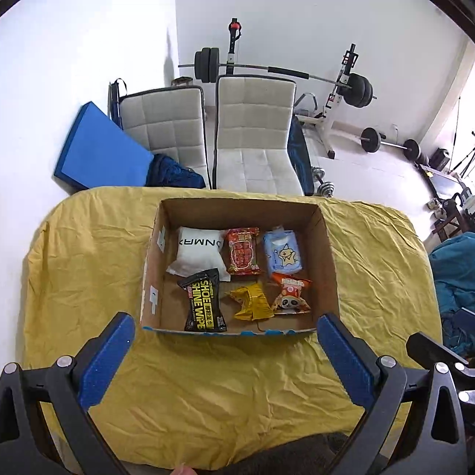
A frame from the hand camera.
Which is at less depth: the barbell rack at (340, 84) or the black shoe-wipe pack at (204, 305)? the black shoe-wipe pack
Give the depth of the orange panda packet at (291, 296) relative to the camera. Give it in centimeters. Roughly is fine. 39 cm
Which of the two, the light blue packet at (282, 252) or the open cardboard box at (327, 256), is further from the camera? the light blue packet
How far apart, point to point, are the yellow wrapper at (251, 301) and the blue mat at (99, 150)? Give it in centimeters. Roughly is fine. 65 cm
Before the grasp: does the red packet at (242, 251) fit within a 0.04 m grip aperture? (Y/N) N
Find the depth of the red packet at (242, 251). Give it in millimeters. 453 mm
